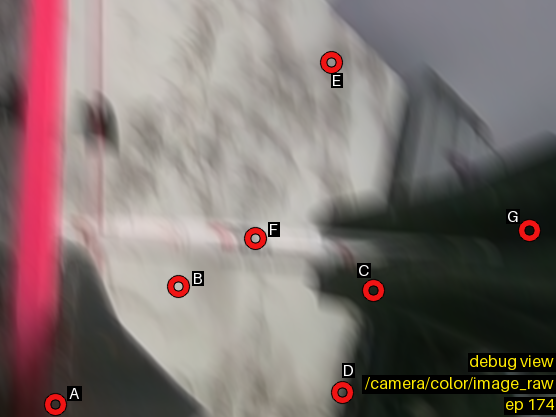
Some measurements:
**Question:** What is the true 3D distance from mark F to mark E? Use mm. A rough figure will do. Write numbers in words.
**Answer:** Five hundred forty-nine millimetres.

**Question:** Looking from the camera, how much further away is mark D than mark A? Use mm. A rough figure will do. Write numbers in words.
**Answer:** Five hundred one millimetres.

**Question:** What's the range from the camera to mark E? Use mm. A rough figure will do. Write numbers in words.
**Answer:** Seven hundred seventy-eight millimetres.

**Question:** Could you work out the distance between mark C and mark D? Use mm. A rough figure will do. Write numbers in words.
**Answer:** Three hundred fifty-one millimetres.

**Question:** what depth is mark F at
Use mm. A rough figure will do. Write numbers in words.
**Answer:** Two hundred forty-nine millimetres.

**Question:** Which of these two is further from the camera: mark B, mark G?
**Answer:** Mark B.

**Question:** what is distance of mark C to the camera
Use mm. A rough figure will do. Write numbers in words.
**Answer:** Two hundred forty-five millimetres.

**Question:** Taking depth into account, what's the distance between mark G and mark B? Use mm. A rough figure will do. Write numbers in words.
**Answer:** Three hundred millimetres.

